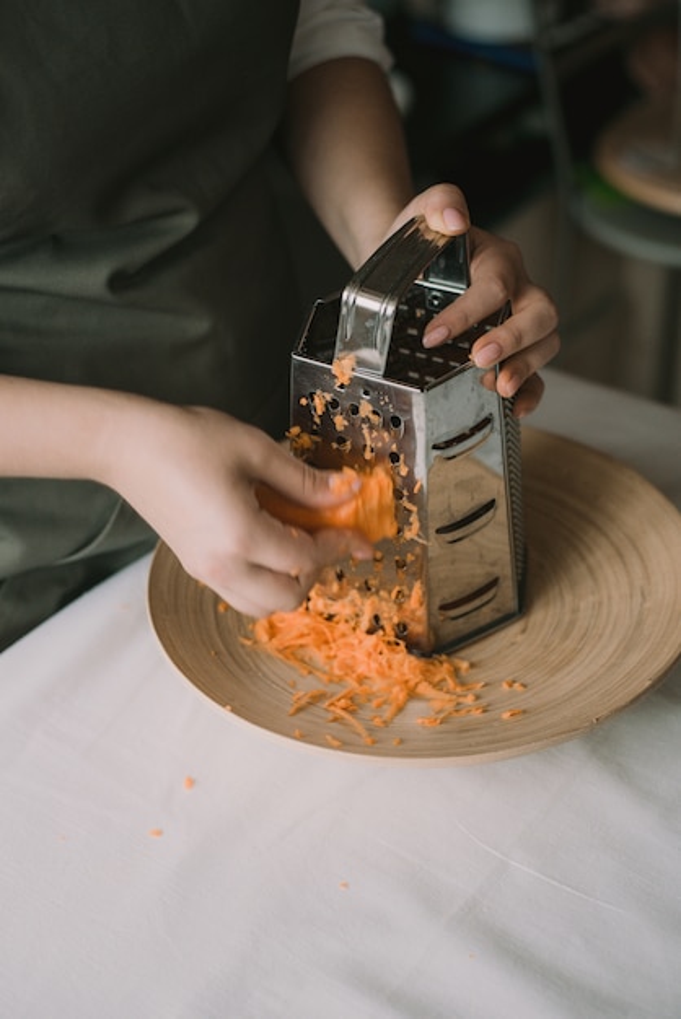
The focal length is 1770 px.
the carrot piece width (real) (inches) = 1.2
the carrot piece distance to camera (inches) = 36.7
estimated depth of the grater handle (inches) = 36.1
